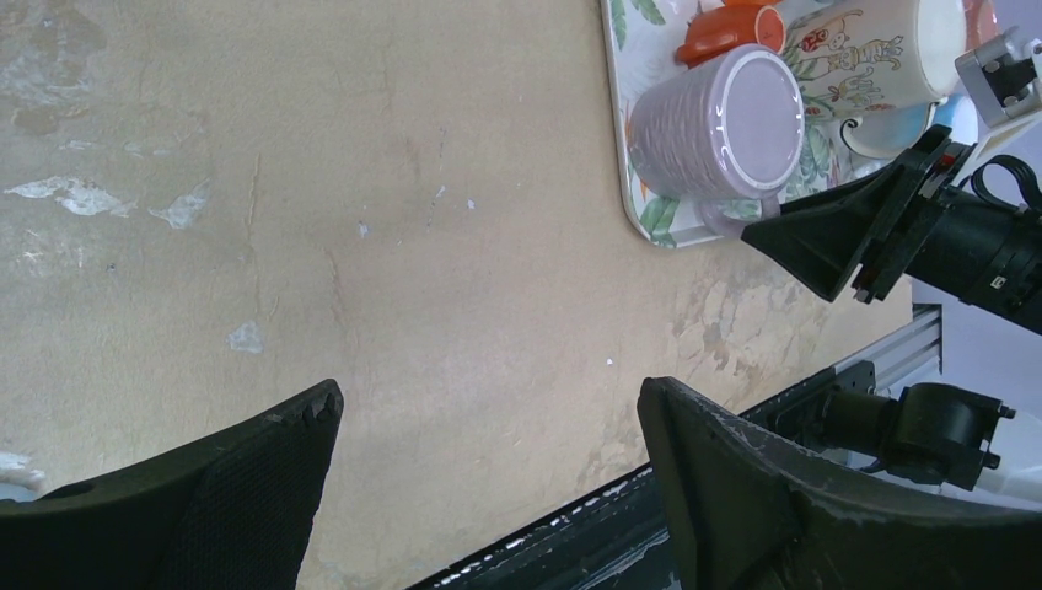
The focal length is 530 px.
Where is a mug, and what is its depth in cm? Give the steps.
Location: (736, 25)
Edges: (686, 40), (783, 23)
Size in pixels = sqrt((783 - 686)^2 + (40 - 23)^2) = 98 px
True size ≈ 7.1 cm
Distance = focal length * true size / size in pixels = 530 * 7.1 / 98 = 38.4 cm
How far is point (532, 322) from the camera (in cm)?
37.0
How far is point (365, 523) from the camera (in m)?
0.316
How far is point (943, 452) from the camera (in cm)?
44.8
